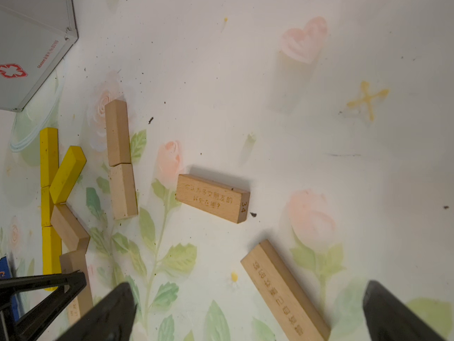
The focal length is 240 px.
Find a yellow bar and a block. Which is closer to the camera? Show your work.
Yellow bar: pixel (72, 164), depth ≈ 34.1 cm
Block: pixel (301, 322), depth ≈ 16.7 cm
Comparison: 16.7 < 34.1
Closer: block
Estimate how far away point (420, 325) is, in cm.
7.0
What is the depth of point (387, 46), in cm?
16.0
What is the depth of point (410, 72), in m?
0.153
